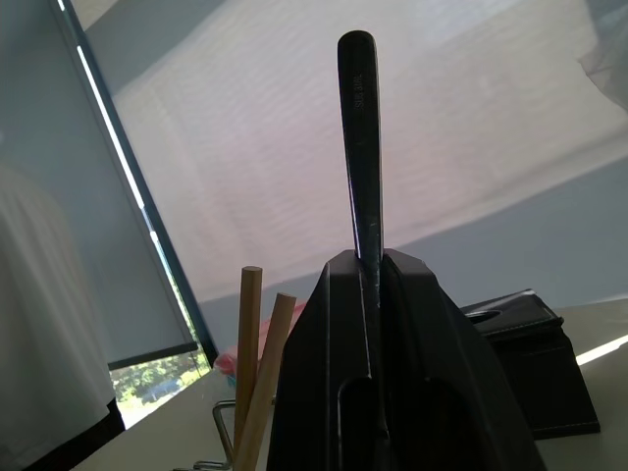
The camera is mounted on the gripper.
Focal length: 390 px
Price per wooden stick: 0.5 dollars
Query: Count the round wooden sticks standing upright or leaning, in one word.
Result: Two
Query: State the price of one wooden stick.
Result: 0.5 dollars
Query: What's the straight distance from the point at (359,146) over to the surface at (232,117)?
Result: 86.9 cm
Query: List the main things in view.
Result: Metal utensil handle, wooden sticks, black case, window blinds, black gripper
Query: what depth is the surface at (297,153) at
Result: 84.8 cm
Query: What's the range from the camera to the point at (359,146)?
Result: 9.5 cm
Query: The surface at (434,108): less than 40 cm from camera?
Result: no
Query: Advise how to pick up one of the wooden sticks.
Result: Grip it gently near the top.
